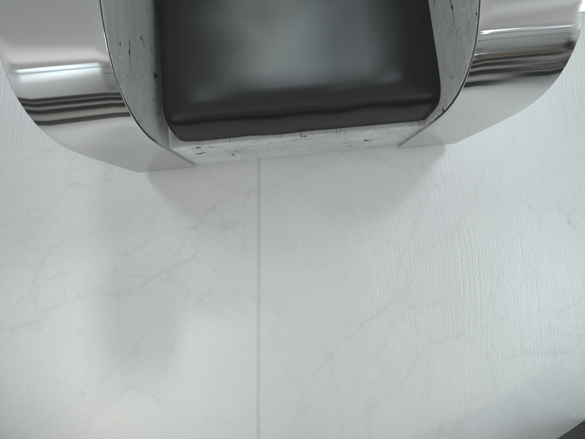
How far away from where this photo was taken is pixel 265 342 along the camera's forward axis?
132 cm

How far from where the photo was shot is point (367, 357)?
132 centimetres

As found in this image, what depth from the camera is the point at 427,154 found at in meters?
1.34

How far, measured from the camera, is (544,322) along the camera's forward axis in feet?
4.34

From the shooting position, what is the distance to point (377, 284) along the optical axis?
1.33 m

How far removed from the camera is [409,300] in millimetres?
1325

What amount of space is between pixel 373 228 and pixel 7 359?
1.01 meters

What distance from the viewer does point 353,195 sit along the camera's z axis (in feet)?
4.37

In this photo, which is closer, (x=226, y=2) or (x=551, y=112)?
(x=226, y=2)

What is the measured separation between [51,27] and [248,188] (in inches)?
27.8

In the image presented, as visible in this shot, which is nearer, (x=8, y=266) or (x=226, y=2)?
(x=226, y=2)

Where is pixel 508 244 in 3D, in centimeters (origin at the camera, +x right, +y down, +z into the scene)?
(57, 11, 133)

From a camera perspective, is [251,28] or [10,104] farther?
[10,104]

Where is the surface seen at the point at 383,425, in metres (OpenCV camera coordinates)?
(0.24, 0.57, 1.31)

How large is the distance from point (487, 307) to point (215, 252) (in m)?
0.72

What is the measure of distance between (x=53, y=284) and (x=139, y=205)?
0.30 m

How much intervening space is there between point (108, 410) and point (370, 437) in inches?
26.9

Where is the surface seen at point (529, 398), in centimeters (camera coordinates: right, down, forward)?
(62, 50, 132)

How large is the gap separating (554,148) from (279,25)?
0.85m

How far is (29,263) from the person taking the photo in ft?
4.36

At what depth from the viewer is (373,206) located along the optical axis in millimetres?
1333
